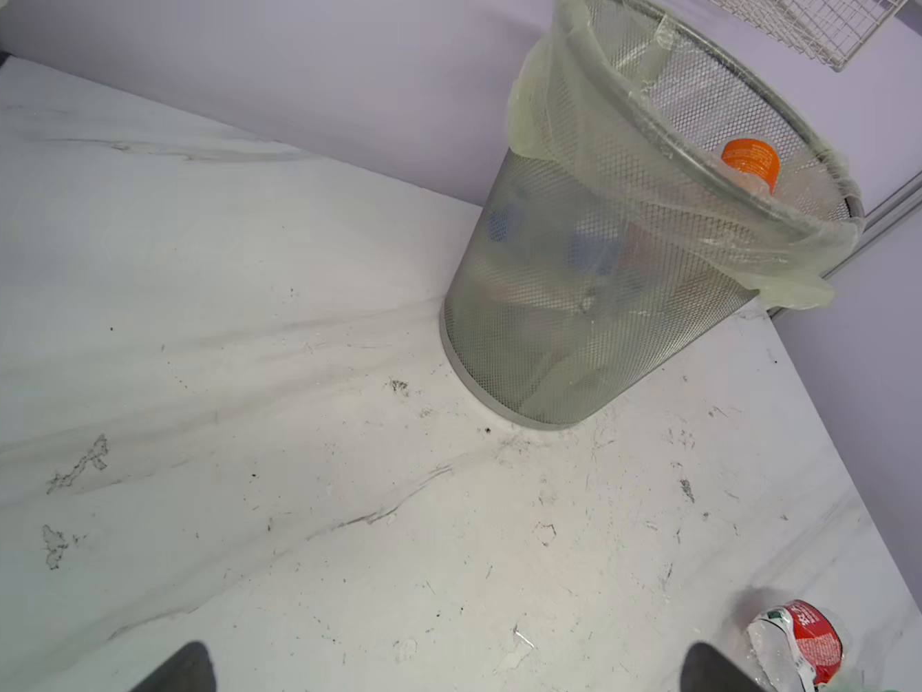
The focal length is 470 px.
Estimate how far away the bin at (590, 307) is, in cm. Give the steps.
True size ≈ 22.5 cm
Edges: (498, 171), (780, 306)
Size in the image = √((780 − 498)² + (306 − 171)²) = 313 px
Depth = focal length × true size ÷ size in the image = 470 × 22.5 ÷ 313 = 33.8 cm
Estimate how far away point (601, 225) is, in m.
0.308
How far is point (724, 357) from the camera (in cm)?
71.9
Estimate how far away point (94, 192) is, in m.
0.436
